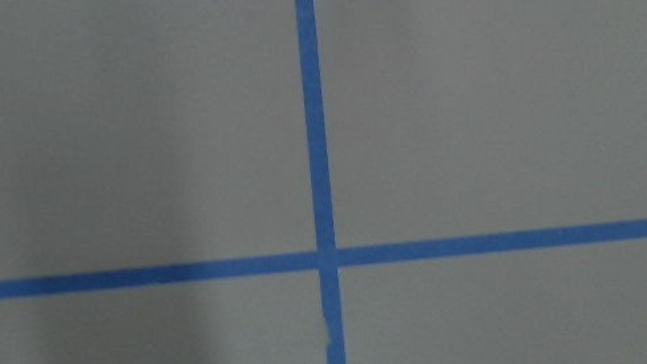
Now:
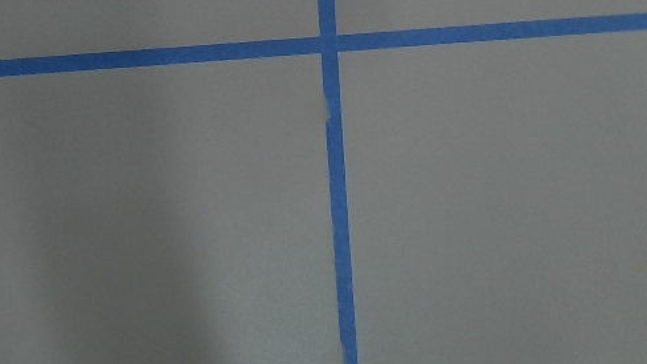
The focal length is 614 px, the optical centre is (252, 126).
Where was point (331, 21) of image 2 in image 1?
[329, 234]
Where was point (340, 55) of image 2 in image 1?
[340, 270]
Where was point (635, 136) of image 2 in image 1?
out of view
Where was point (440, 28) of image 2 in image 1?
[450, 238]
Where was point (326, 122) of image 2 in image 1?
[326, 346]
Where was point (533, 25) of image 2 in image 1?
[554, 233]
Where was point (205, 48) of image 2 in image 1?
[190, 266]
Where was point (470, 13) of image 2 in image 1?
[484, 221]
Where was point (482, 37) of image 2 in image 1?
[498, 247]
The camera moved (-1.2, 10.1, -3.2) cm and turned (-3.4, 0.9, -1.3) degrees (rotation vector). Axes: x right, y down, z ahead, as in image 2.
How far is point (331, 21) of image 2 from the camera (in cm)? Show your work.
Same point in image 1: (329, 234)
Lens distortion: small
Corrected for the turn = (329, 234) rotated by (3.4, -0.9, 1.3) degrees = (317, 198)
Disparity in y = 198 − 21 = 177 px
Pixels from centre = 198 − 126 = 72 px
Depth = (focal length × move down − pixels from centre × move ahead) ÷ disparity = (614 × 10.1 − 72 × (-3.2)) ÷ 177 = (6201.4 − (-230.4)) ÷ 177 = 6431.8 ÷ 177 = 36.3 cm
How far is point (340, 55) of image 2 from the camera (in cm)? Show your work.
Same point in image 1: (340, 270)
Lens distortion: small
Corrected for the turn = (340, 270) rotated by (3.4, -0.9, 1.3) degrees = (326, 234)
Disparity in y = 234 − 55 = 179 px
Pixels from centre = 234 − 126 = 108 px
Depth = (focal length × move down − pixels from centre × move ahead) ÷ disparity = (614 × 10.1 − 108 × (-3.2)) ÷ 179 = (6201.4 − (-345.6)) ÷ 179 = 6547 ÷ 179 = 36.6 cm
